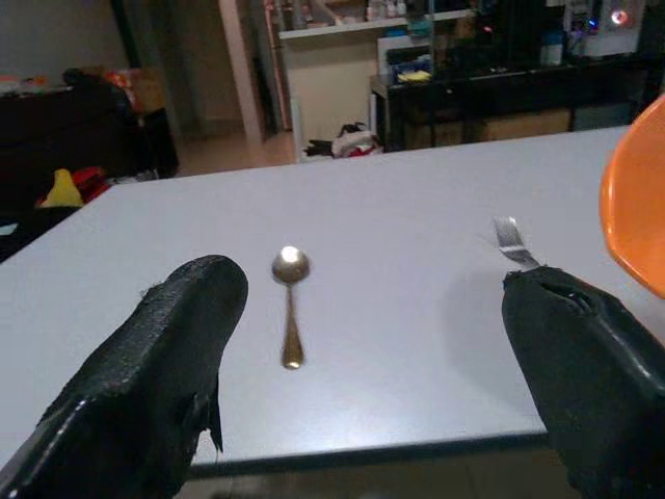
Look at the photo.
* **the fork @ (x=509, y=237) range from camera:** 18.8 inches
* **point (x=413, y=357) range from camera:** 13.0 inches
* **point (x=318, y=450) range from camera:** 10.6 inches
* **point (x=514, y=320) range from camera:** 3.7 inches
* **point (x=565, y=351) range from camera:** 3.0 inches
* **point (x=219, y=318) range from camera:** 3.3 inches
